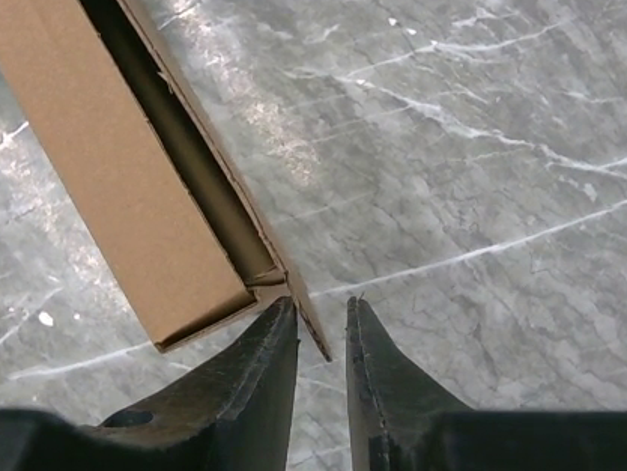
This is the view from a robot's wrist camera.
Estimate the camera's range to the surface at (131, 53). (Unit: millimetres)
About 178mm.

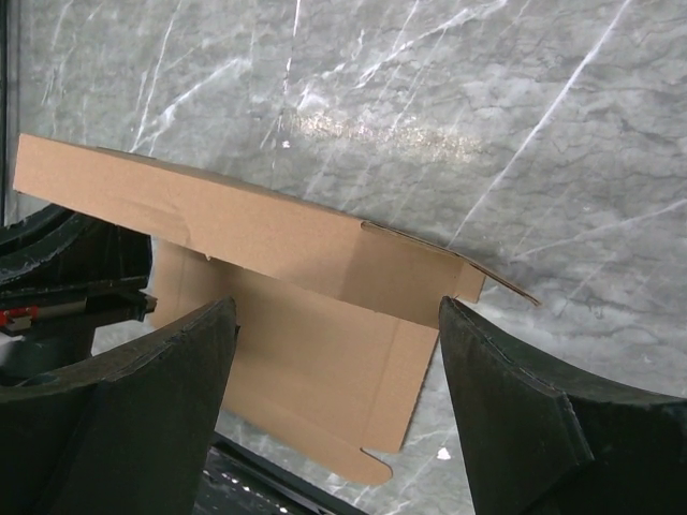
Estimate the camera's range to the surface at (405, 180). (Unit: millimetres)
About 276mm.

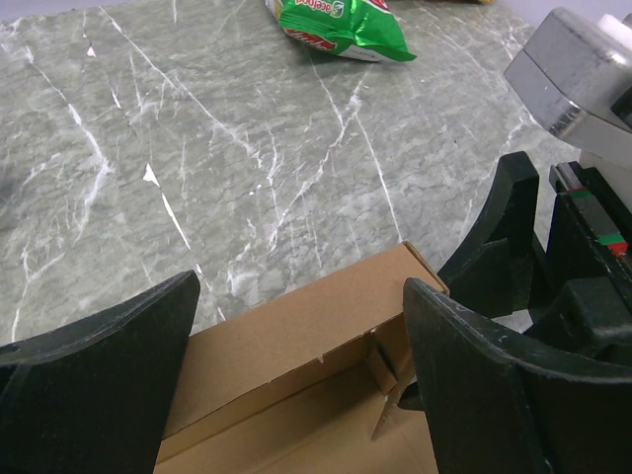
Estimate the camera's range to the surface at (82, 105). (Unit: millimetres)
About 375mm.

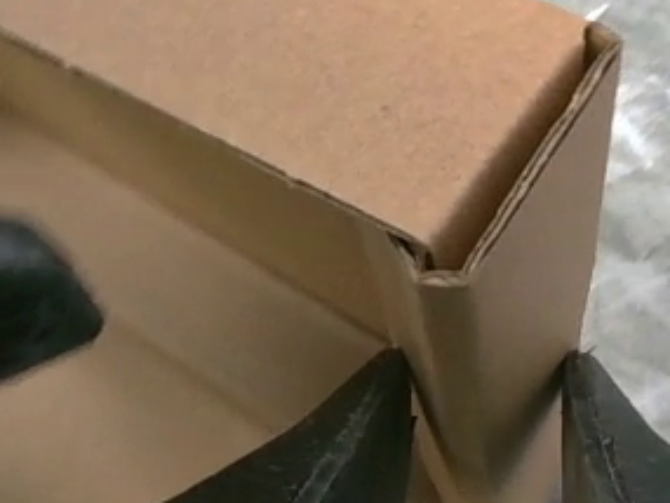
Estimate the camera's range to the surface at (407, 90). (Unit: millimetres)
About 87mm.

